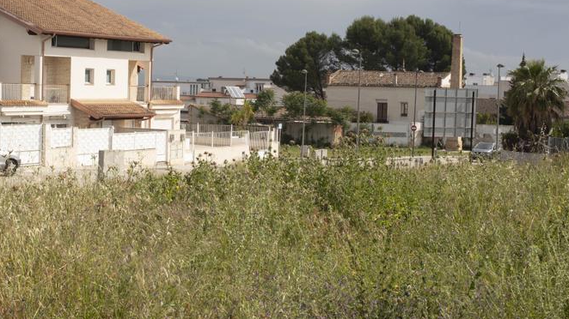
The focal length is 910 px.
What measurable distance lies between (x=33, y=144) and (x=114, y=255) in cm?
2412

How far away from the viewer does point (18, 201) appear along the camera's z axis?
789 centimetres

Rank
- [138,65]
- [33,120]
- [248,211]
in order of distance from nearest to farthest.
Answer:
[248,211] → [33,120] → [138,65]

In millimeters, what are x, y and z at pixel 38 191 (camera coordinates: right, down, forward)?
(-2364, 310, 8552)

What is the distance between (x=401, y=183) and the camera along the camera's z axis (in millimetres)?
12513

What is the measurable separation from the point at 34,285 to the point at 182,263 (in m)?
1.04

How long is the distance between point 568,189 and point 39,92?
106 ft

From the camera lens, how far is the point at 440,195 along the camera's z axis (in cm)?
1216

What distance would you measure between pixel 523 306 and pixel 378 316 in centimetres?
98

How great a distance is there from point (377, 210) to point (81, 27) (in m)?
35.0

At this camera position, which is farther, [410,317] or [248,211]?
[248,211]

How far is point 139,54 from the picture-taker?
47.7m

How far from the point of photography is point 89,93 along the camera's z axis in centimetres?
4434

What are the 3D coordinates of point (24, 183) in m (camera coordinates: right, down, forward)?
(-2.57, 0.24, 8.79)

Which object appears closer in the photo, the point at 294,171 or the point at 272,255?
the point at 272,255

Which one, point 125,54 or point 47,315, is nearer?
point 47,315

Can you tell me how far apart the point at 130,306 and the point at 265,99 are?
67.5 m

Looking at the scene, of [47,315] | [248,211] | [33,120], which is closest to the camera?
[47,315]

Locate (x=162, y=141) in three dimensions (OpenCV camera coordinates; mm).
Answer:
(-4957, -756, 36763)

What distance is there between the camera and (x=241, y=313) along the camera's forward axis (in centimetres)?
609

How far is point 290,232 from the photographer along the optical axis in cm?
945

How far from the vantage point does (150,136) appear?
3591 cm

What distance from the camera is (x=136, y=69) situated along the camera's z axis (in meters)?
48.0
